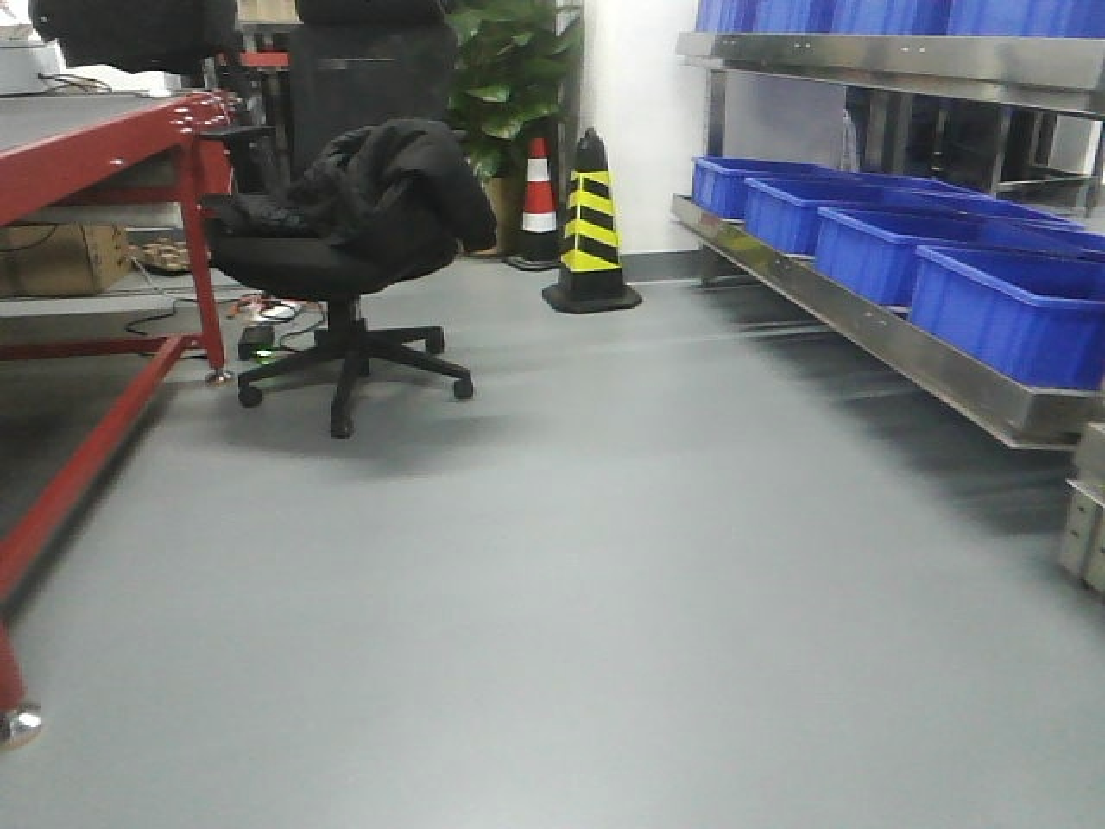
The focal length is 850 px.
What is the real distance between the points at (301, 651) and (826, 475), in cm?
119.6
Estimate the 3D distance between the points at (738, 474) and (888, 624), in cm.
54.2
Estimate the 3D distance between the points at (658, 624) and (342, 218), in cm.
126.7
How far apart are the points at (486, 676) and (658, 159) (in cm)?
224.7
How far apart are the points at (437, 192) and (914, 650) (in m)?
1.400
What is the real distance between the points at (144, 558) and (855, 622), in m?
1.356
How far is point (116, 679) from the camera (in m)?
1.388
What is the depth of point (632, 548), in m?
1.685
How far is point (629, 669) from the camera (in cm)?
137.6
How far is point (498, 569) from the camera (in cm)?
163.8
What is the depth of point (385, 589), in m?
1.585
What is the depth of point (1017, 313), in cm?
148.6
